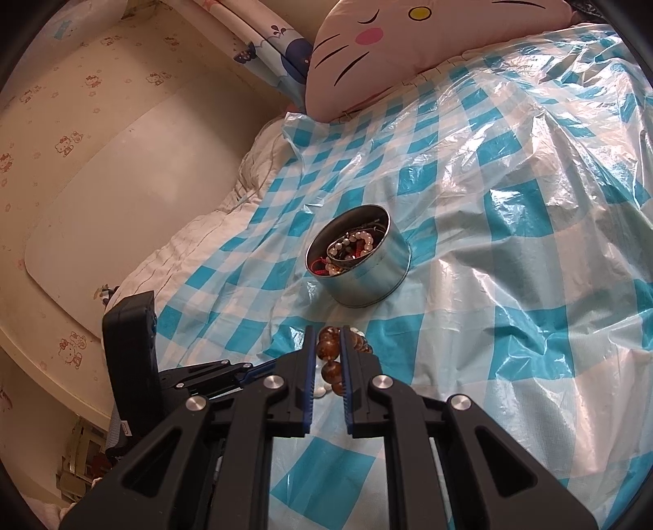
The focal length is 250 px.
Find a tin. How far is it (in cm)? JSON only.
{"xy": [367, 281], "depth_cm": 22.3}
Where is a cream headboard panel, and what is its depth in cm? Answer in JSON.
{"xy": [122, 184], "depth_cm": 62.9}
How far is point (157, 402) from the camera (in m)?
0.101
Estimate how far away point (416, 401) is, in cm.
6.6
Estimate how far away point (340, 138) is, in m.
0.697
